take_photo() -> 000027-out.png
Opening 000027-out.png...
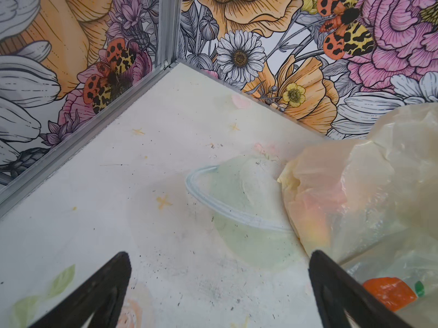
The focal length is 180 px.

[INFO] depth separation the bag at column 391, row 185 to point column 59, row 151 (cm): 8.8
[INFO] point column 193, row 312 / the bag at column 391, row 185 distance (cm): 29.1
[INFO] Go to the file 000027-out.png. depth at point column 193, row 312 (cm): 22.7
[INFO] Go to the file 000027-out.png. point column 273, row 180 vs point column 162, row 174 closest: point column 162, row 174
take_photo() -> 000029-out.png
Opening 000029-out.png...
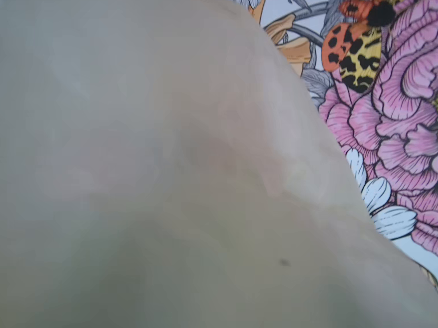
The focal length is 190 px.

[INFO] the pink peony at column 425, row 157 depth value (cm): 22.0
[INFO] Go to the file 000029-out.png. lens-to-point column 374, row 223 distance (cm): 26.9
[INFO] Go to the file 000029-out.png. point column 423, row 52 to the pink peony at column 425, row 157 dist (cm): 11.3
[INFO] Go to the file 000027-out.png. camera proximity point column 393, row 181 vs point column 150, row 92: point column 393, row 181
